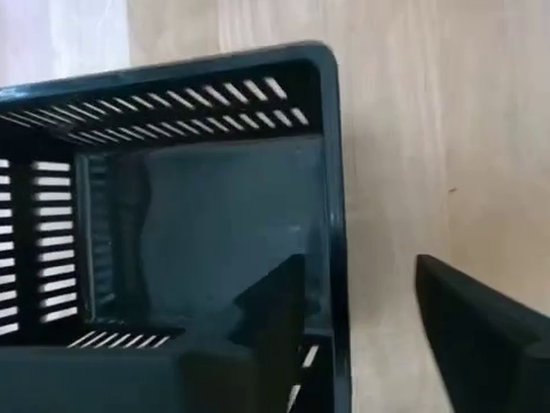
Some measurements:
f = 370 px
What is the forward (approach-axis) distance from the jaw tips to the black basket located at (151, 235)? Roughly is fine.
0.06 meters
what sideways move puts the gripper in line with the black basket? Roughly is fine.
left by 0.09 meters
